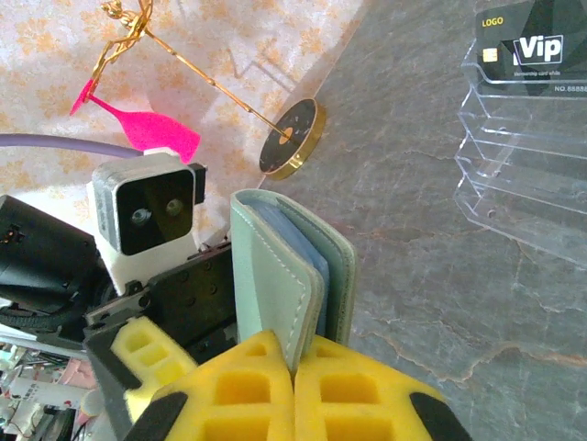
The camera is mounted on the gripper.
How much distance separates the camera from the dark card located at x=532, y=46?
about 217 millimeters
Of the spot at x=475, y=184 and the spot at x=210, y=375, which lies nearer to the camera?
the spot at x=210, y=375
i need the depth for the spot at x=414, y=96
about 434 millimeters
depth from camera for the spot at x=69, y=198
about 611 millimeters
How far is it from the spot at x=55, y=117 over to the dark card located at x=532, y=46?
about 644 millimeters
